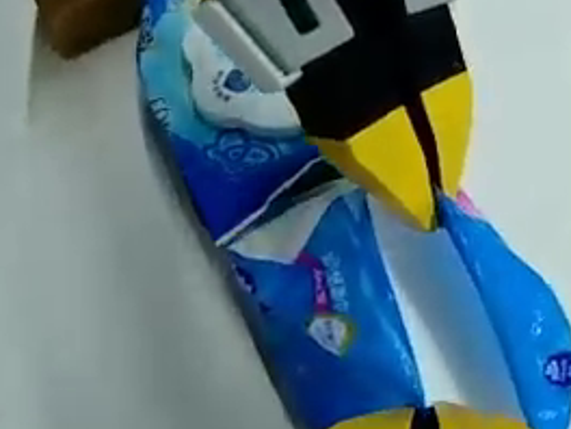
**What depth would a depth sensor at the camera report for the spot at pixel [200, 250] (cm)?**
I'd estimate 22.3 cm.

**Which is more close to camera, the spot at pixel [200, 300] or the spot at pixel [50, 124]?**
The spot at pixel [200, 300] is nearer.

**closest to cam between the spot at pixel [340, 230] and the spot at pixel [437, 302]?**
The spot at pixel [340, 230] is in front.

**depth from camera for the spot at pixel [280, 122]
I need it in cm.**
The spot at pixel [280, 122] sits about 20.8 cm away.

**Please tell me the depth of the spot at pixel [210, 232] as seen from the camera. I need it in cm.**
About 18.8 cm from the camera.

